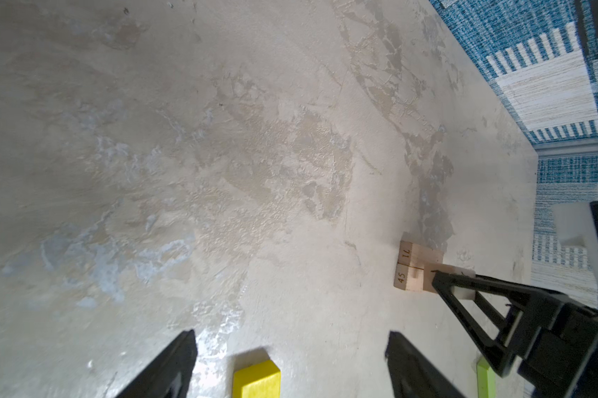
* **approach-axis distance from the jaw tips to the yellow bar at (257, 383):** 1.0 in
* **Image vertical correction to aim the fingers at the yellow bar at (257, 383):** Down
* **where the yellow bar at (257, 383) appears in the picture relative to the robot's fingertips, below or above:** Below
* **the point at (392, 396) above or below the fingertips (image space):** Below
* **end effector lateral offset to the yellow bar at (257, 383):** Left: 0.8 in
